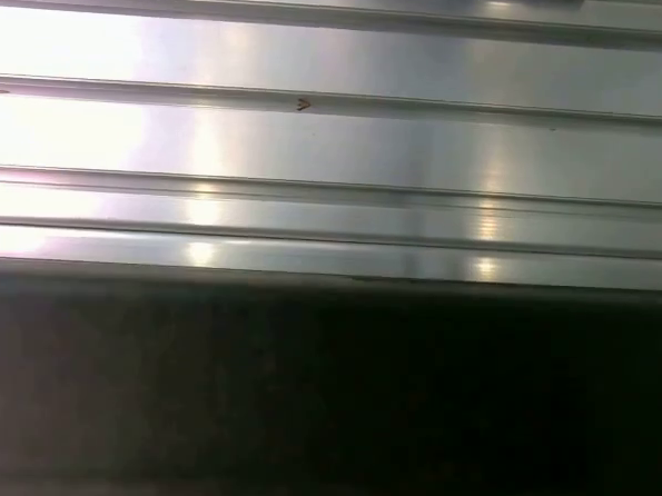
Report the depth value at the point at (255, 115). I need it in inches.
Depth: 7.8 in.
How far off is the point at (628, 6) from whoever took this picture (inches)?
7.9 in, roughly.
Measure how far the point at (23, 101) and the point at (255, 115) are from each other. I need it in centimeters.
The distance is about 10.3 cm.
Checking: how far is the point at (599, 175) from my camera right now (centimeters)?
20.2 cm or so.
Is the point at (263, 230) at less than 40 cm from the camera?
Yep.
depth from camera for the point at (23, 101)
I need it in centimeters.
It's roughly 19.7 cm from the lens.
